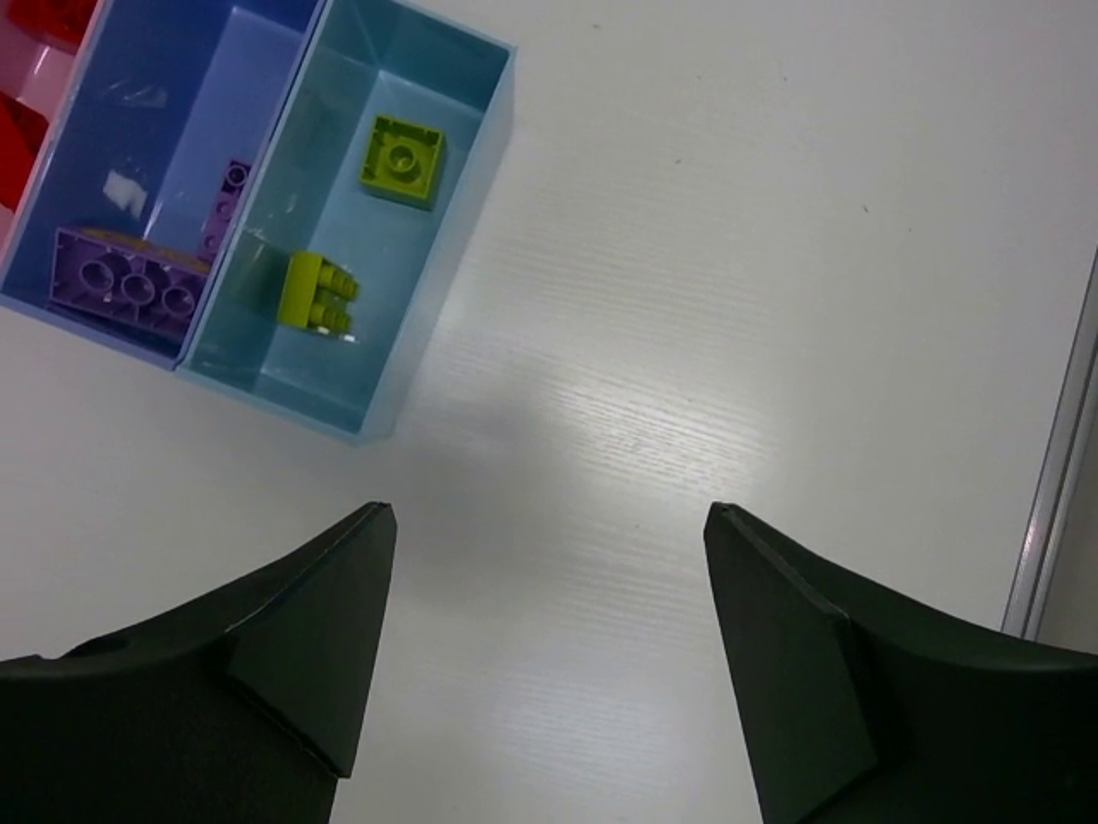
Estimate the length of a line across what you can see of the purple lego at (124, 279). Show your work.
True span ≈ 3.5 cm
Endpoints: (113, 319), (137, 239)
Span in the image = sqrt((137 - 113)^2 + (319 - 239)^2) = 84 px
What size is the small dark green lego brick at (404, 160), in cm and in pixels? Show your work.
True span ≈ 3.5 cm
Endpoints: (394, 199), (414, 124)
Span in the image = sqrt((414 - 394)^2 + (199 - 124)^2) = 78 px
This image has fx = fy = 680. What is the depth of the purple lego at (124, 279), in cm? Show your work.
Depth = focal length * true span / span in the image = 680 * 3.5 / 84 = 28.3 cm
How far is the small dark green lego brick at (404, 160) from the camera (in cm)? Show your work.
Depth = focal length * true span / span in the image = 680 * 3.5 / 78 = 30.5 cm
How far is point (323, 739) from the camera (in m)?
0.103
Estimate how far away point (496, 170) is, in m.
0.325
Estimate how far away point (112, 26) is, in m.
0.254
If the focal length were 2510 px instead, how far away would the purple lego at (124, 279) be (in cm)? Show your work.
Depth = focal length * true span / span in the image = 2510 * 3.5 / 84 = 104.6 cm
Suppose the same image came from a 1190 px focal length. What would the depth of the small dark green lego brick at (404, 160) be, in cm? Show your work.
Depth = focal length * true span / span in the image = 1190 * 3.5 / 78 = 53.4 cm
